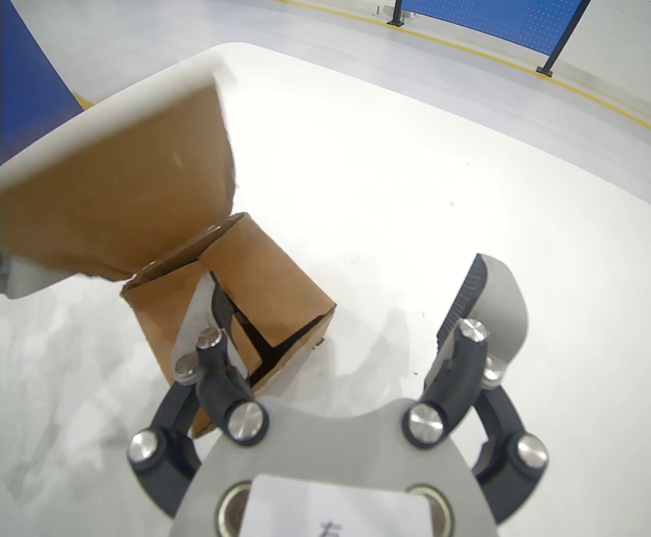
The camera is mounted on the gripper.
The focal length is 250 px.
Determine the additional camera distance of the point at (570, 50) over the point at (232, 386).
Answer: Around 174.1 cm, I think.
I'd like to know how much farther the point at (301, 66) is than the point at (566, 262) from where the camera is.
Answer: Just about 17.8 cm.
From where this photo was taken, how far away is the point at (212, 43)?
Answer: Roughly 203.4 cm.
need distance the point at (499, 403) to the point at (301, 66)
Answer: Somewhere around 52.5 cm.
